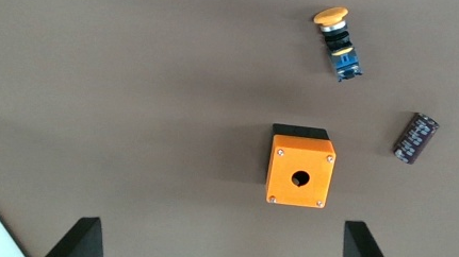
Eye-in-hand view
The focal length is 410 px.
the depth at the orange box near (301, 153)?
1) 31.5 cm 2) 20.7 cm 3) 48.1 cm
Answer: 3
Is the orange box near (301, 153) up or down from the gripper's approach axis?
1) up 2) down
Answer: 2
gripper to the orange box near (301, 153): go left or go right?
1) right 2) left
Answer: 1
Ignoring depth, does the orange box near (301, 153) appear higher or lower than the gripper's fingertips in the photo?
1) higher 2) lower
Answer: 1
